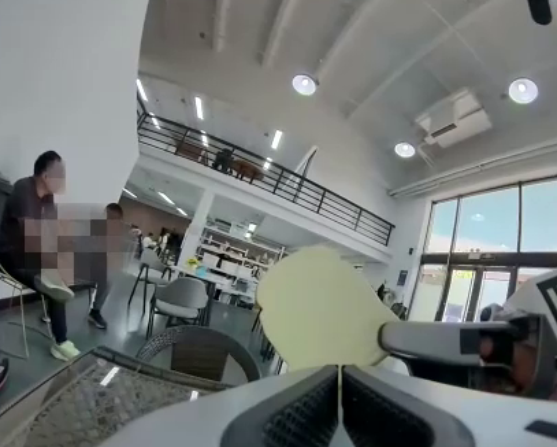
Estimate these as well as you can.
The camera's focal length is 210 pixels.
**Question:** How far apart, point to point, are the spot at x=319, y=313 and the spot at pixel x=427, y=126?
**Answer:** 5.57 metres

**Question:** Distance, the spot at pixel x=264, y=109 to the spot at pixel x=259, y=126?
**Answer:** 0.69 metres

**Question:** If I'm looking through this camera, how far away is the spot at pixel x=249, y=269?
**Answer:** 4.89 metres

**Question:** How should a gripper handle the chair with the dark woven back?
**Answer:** Grip the top rim of its back

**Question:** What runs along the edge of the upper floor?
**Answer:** A black metal railing

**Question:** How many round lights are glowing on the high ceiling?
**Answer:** There are three round lights glowing on the high ceiling.

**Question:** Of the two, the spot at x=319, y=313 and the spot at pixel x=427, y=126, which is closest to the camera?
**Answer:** the spot at x=319, y=313

